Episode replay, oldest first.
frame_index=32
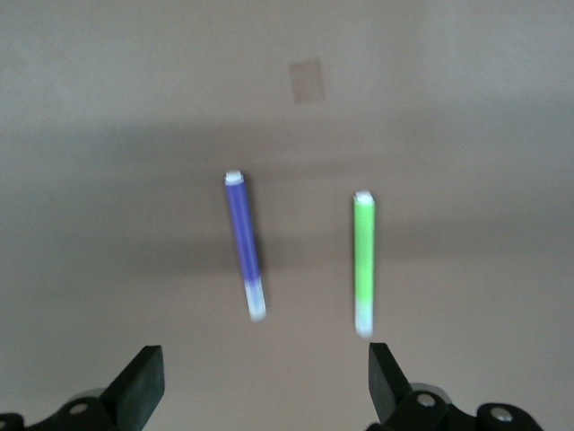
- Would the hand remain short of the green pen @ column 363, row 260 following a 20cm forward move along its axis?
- nope
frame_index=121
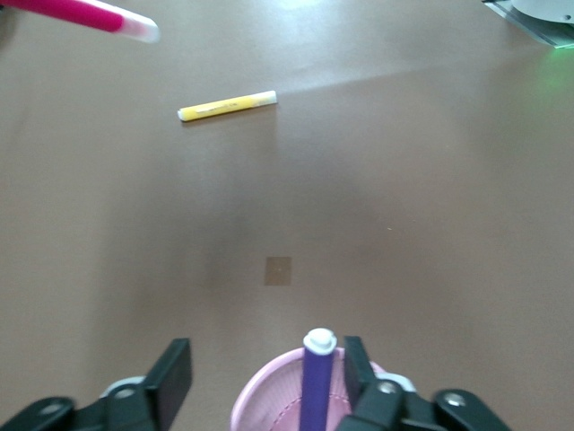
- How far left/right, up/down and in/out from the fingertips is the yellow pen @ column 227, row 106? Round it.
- left by 7cm, up by 19cm, forward by 32cm
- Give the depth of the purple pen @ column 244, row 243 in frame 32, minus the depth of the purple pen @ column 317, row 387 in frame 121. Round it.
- 14cm
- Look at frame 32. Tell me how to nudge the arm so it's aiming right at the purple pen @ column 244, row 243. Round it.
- left by 3cm, up by 3cm
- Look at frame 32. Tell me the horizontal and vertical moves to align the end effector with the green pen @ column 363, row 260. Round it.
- right by 7cm, up by 1cm
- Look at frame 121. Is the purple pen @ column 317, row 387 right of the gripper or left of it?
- right
